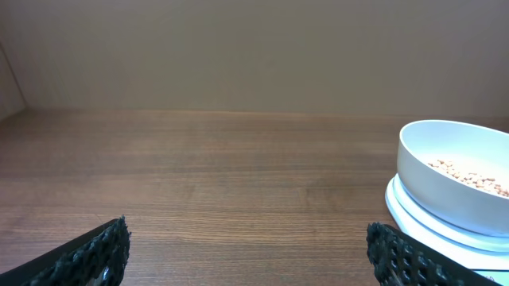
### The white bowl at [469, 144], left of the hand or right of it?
right

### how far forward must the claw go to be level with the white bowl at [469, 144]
~0.240 meters

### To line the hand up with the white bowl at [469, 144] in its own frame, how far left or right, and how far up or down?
right 0.290 meters and down 0.080 meters

